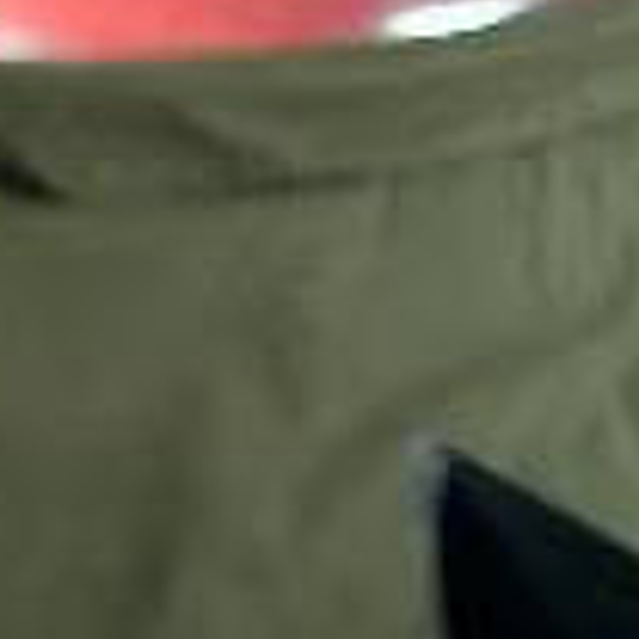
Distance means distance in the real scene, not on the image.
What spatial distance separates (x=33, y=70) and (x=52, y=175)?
0.089 ft

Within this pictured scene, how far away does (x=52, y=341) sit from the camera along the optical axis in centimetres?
36.3

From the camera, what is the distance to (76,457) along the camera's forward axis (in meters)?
0.363

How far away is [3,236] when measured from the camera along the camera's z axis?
14.10 inches

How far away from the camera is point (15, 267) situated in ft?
1.179

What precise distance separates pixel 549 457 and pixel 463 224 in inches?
2.97

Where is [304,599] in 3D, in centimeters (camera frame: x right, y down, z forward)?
(-0.2, 2.8, 14.7)

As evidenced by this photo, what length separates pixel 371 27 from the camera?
0.452 meters

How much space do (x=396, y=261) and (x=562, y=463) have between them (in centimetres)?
8.3

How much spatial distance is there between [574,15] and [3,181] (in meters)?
0.222

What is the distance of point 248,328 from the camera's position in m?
0.401

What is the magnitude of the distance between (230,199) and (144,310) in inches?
1.68

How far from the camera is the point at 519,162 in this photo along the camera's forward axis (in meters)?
0.473

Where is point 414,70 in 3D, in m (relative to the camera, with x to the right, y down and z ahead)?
(0.028, -0.074, 0.443)

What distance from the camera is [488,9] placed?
48.8cm

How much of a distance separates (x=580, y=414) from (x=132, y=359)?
0.521ft

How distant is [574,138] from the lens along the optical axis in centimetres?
48.8

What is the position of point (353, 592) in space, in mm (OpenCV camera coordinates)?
(3, 26, 143)
